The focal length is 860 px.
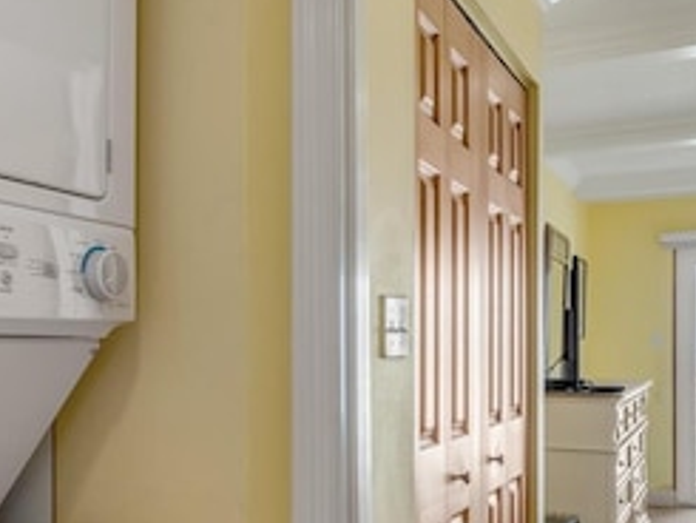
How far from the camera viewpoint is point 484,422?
2.44m

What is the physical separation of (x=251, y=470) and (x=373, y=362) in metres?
0.48

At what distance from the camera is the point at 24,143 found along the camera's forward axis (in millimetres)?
945

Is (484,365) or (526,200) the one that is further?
(526,200)

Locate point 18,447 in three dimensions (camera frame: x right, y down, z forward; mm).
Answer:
(-442, 248, 1096)

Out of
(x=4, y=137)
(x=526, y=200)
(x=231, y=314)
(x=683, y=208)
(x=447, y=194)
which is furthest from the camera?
(x=683, y=208)

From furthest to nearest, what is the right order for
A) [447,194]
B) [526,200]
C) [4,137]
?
[526,200] > [447,194] > [4,137]

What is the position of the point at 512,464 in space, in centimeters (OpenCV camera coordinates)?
(52, 65, 277)

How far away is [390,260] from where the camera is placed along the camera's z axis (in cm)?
168

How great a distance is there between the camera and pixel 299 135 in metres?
1.29

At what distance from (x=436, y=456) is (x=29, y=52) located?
4.55 ft

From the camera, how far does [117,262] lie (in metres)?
1.07

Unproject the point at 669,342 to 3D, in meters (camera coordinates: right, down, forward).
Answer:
(2.51, 0.67, 7.12)

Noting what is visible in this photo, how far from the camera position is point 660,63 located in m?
3.71

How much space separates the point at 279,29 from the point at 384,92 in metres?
0.46

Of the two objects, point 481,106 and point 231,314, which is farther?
point 481,106

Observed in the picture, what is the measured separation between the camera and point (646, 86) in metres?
4.46

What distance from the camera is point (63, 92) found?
3.30ft

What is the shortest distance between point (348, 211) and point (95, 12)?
454mm

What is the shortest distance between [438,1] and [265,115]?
1.09 m

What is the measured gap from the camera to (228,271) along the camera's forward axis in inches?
44.2

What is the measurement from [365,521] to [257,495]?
0.83ft
